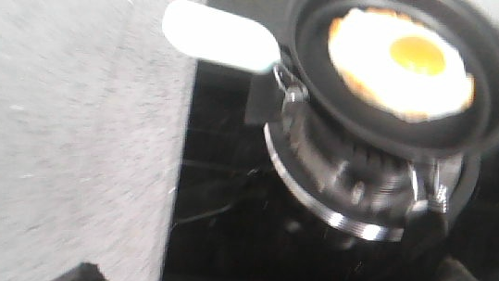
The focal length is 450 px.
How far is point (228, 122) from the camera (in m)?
0.352
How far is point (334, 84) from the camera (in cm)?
30.3
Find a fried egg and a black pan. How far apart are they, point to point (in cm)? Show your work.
Fried egg: at (392, 62), depth ≈ 31.9 cm
Black pan: at (488, 124), depth ≈ 31.2 cm
Difference across the image ≈ 7.7 cm
Depth difference = 31.9 − 31.2 = 0.7 cm
Distance = √(difference across the image² + depth difference²) = √(7.7² + 0.7²) = 7.7 cm
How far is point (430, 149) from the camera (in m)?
0.281
